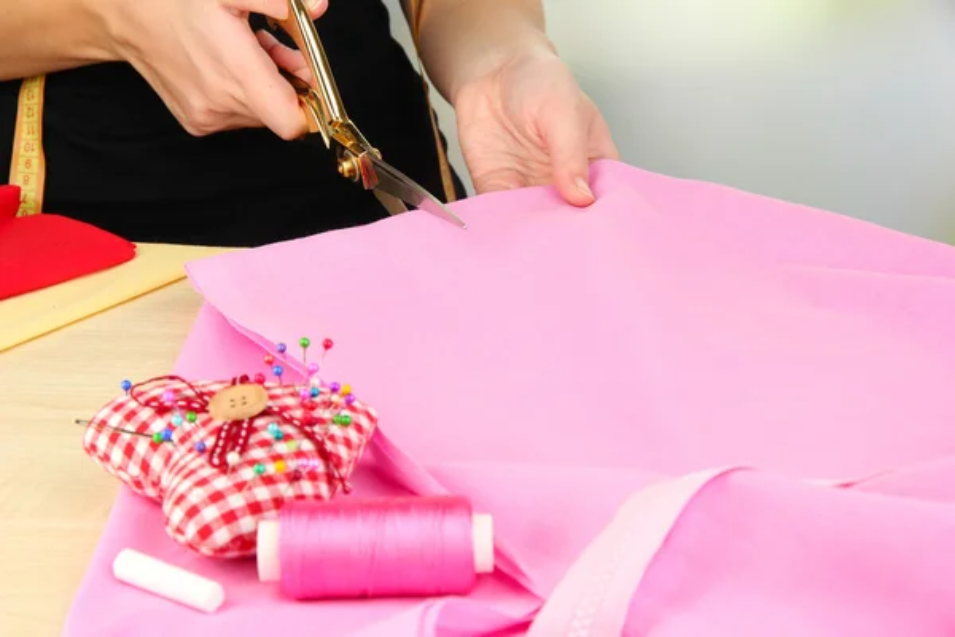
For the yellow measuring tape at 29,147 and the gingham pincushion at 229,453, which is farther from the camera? the yellow measuring tape
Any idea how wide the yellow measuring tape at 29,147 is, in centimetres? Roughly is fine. 2 centimetres
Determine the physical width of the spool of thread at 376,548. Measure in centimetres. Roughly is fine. 4 centimetres
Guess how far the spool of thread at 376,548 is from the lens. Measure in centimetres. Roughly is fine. 60 centimetres
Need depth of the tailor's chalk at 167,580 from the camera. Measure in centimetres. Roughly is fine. 61 centimetres
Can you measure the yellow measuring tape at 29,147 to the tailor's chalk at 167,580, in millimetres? 553 millimetres
